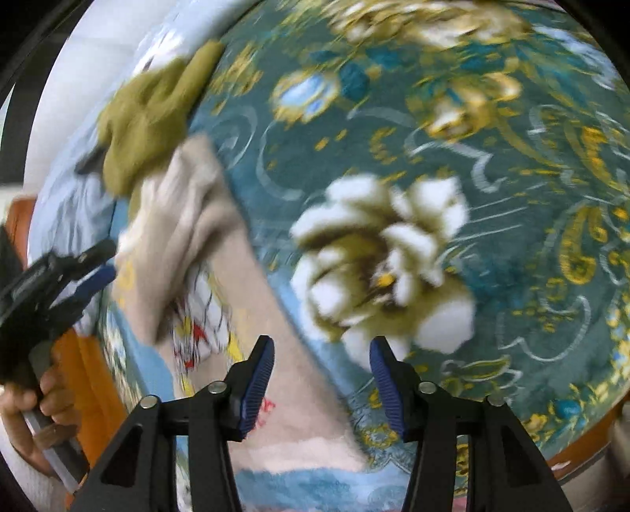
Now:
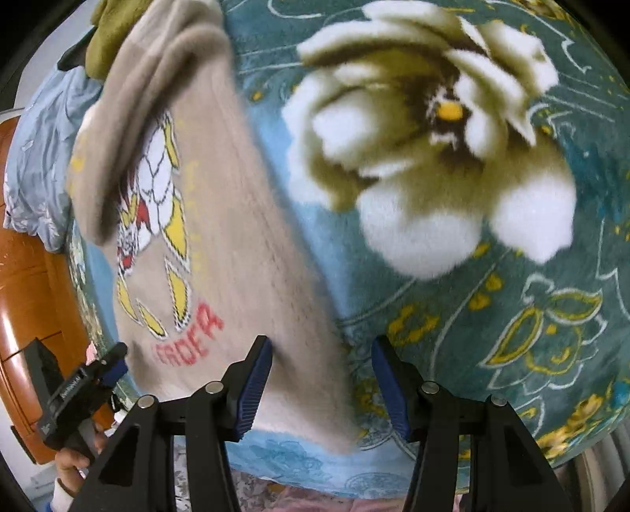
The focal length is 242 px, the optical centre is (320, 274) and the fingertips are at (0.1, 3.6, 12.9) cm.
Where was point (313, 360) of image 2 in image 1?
[328, 418]
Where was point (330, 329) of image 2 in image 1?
[337, 402]
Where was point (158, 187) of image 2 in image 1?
[211, 319]
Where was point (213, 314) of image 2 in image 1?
[268, 400]
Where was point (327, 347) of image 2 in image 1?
[336, 411]
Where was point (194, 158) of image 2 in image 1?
[238, 306]
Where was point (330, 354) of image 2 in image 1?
[338, 414]
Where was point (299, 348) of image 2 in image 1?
[320, 413]
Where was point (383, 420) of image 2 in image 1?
[382, 449]
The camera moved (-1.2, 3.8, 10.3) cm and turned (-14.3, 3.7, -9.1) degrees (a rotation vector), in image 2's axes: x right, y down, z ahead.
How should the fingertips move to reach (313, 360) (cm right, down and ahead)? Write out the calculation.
Same point in image 1: (328, 418)
Lens distortion: too large to triangulate
Estimated depth: about 12.5 cm
Right of the camera: about -0.4 cm
Down from the camera: about 4.6 cm
From the fingertips = (right, down, depth) - fingertips = (-0.4, 4.6, 12.5) - (0.1, 3.6, 12.9) = (-0.5, 1.0, -0.4) cm
Would closing now pinch that exact spot? yes
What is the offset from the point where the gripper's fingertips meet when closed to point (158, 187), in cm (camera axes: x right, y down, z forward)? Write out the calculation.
Same point in image 1: (211, 319)
Lens distortion: too large to triangulate
Estimated depth: about 14.9 cm
Right of the camera: about -12.7 cm
Down from the camera: about -6.8 cm
From the fingertips = (right, down, depth) - fingertips = (-12.7, -6.8, 14.9) - (0.1, 3.6, 12.9) = (-12.8, -10.4, 2.0) cm
Would closing now pinch that exact spot? no
